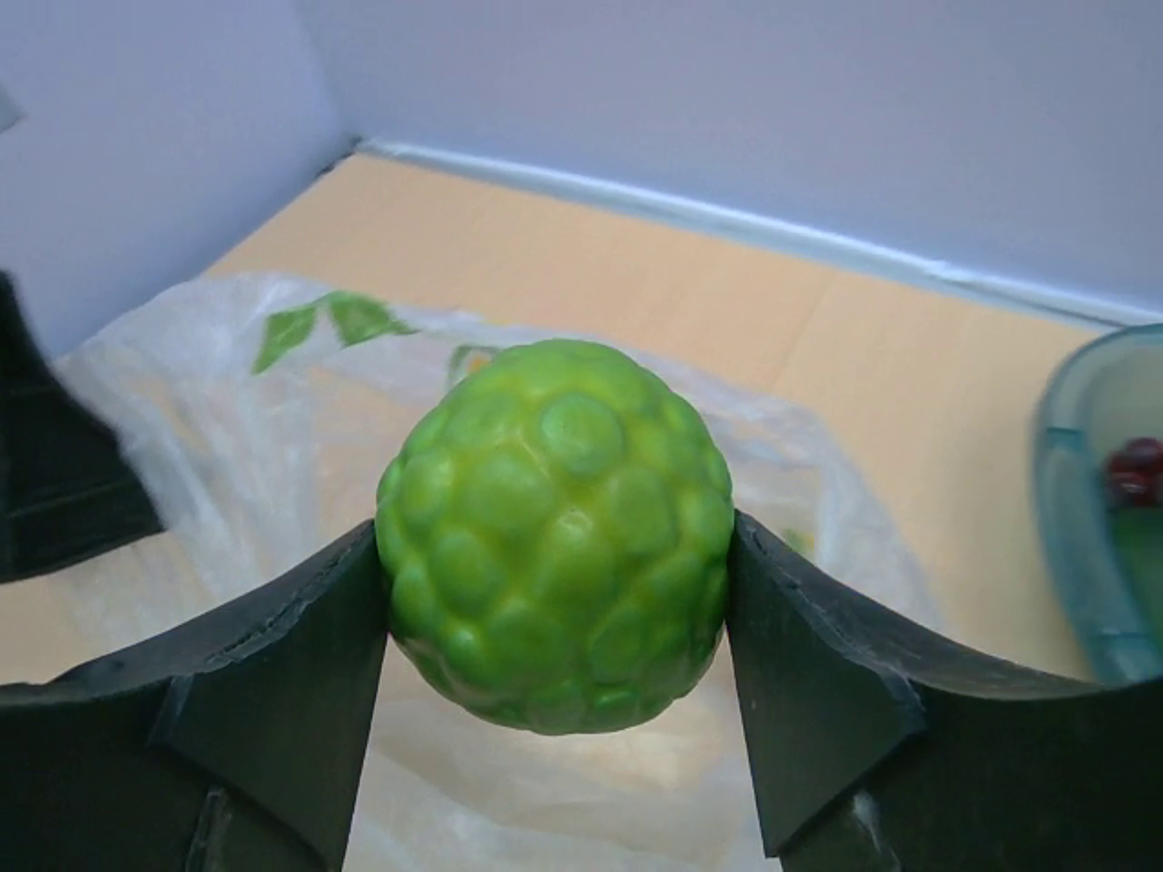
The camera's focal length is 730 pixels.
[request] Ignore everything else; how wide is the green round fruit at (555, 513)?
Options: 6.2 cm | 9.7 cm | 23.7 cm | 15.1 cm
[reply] 6.2 cm
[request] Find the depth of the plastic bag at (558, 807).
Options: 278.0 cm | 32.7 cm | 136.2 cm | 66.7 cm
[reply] 32.7 cm
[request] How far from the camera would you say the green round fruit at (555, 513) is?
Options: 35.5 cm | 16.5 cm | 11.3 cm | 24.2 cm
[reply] 11.3 cm
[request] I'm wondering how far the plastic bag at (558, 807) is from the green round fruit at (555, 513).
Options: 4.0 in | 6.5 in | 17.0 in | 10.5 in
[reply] 10.5 in
